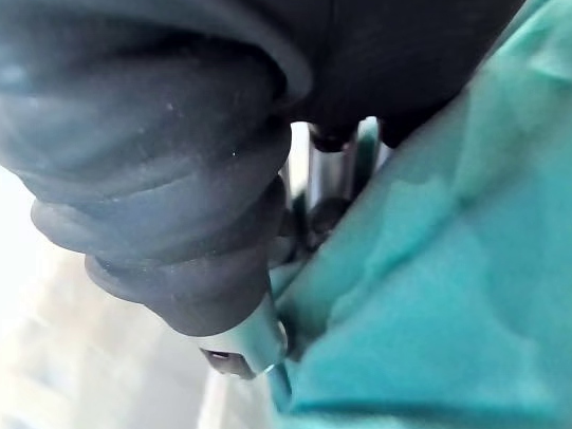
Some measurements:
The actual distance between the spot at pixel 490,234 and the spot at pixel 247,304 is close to 6 centimetres.
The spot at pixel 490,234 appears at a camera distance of 7 centimetres.
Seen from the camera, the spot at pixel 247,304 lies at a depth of 7 centimetres.
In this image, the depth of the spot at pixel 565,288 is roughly 7 centimetres.
